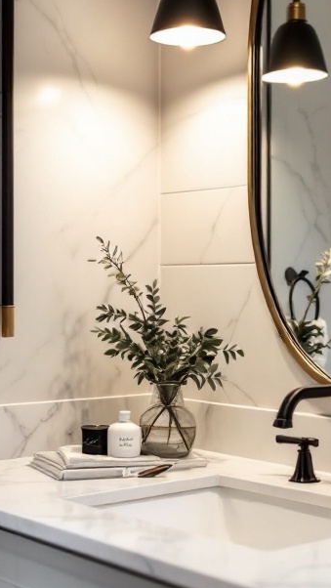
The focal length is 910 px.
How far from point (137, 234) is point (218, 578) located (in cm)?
125

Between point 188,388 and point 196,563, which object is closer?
point 196,563

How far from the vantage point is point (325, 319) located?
1844 millimetres

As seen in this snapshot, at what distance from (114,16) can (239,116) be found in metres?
0.42

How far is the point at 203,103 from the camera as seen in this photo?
2.18 metres

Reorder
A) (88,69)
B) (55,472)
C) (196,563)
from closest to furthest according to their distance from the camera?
(196,563)
(55,472)
(88,69)

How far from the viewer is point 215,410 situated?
2118 millimetres

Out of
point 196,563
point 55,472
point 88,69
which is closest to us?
point 196,563

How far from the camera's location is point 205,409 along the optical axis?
215 centimetres

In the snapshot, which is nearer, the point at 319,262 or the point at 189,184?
the point at 319,262

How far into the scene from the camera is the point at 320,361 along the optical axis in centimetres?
186

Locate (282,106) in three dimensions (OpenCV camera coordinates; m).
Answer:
(0.25, -0.40, 1.95)

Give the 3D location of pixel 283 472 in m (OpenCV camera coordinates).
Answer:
(0.24, 0.37, 1.88)

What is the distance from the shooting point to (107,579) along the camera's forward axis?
51.4 inches

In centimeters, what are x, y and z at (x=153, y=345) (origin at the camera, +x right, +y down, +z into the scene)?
(-3, 11, 199)

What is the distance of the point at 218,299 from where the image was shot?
2.13 meters

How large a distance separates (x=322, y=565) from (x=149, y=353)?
0.87m

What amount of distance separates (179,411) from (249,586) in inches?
35.0

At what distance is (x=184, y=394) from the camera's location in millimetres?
2223

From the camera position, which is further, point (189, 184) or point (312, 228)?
point (189, 184)

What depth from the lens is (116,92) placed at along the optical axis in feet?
7.28

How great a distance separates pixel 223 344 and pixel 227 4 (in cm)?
79

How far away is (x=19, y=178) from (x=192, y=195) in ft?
1.44
